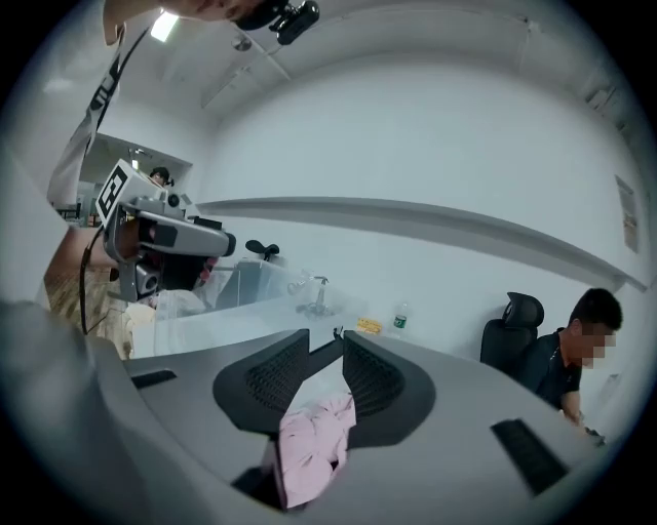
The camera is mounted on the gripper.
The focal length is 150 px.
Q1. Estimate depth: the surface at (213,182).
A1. 169.0 cm.

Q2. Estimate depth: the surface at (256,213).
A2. 144.9 cm.

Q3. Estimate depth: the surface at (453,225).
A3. 71.3 cm.

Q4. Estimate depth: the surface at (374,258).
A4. 92.0 cm.

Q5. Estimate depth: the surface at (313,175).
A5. 96.0 cm.

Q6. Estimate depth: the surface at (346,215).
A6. 101.3 cm.

